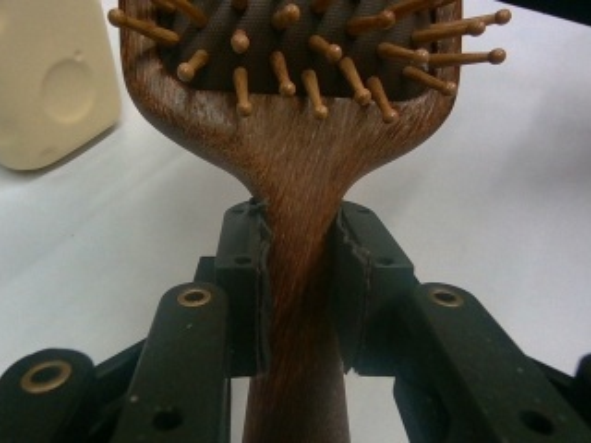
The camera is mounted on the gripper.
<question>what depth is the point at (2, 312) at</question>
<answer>0.161 metres.</answer>
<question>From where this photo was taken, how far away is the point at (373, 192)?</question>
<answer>0.238 metres.</answer>
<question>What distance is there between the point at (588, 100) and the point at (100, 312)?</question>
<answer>0.380 metres.</answer>
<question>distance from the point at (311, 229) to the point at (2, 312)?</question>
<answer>0.154 metres.</answer>
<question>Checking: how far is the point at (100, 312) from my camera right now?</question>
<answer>0.168 metres.</answer>
